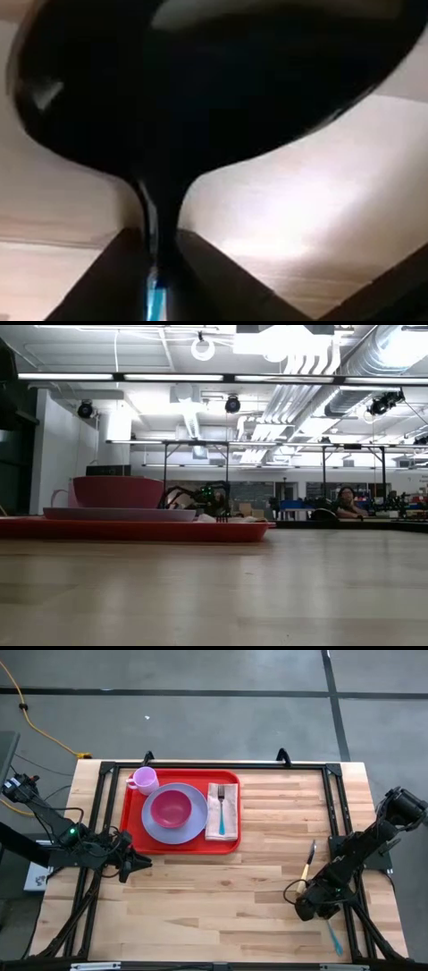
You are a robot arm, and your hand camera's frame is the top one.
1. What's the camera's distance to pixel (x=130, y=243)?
9.2 centimeters
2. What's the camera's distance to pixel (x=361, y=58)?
7.3 centimeters
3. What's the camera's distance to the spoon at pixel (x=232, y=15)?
6.2 centimeters
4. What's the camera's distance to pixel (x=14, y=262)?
9.7 centimeters
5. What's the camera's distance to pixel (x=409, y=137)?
9.1 centimeters
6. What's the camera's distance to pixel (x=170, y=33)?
6.2 centimeters
